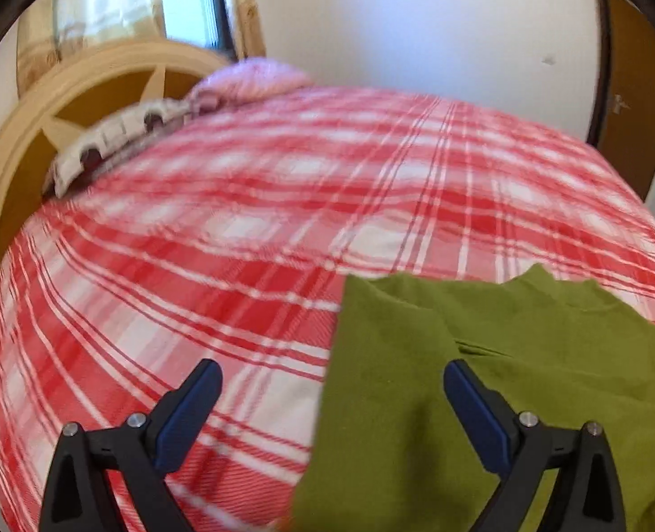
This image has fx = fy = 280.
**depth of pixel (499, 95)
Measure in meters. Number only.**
1.42

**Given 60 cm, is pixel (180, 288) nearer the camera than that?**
yes

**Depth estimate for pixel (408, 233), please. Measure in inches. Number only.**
10

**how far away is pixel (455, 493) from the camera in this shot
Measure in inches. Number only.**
4

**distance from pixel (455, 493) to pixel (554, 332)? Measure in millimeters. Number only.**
147

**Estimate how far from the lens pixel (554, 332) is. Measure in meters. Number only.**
0.16

